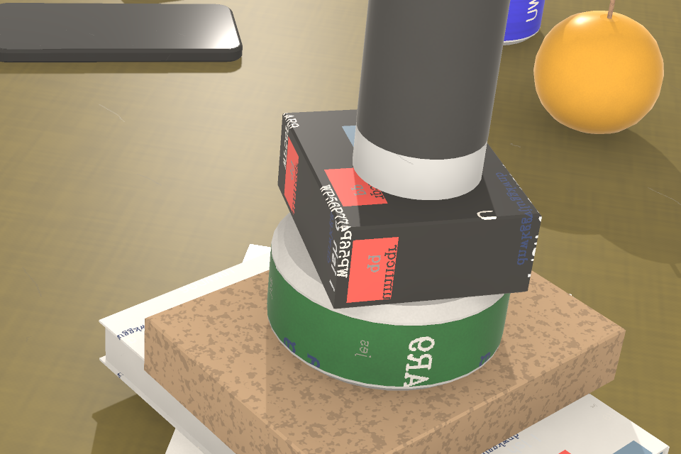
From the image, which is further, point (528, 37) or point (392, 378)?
point (528, 37)

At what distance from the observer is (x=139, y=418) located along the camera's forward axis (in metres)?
0.515

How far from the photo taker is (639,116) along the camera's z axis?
28.69 inches

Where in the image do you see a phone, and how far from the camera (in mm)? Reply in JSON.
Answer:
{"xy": [118, 32], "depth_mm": 791}

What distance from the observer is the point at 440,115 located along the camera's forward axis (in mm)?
419

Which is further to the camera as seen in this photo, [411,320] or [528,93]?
[528,93]

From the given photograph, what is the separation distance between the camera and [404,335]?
0.439 metres

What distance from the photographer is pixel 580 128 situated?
735 mm

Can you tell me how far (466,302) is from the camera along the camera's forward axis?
0.444 meters

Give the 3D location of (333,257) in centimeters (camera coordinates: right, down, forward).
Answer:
(-0.2, 1.0, 42.8)

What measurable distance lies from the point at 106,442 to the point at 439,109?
0.185 metres

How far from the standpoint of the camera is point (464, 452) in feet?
1.511

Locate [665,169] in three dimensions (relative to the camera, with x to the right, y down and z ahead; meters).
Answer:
(0.174, -0.031, 0.723)

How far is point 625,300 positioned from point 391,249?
0.721ft

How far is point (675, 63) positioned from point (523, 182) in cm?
20.2

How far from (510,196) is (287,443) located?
0.353 ft

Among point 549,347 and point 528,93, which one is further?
point 528,93

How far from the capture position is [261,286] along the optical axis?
0.502 meters
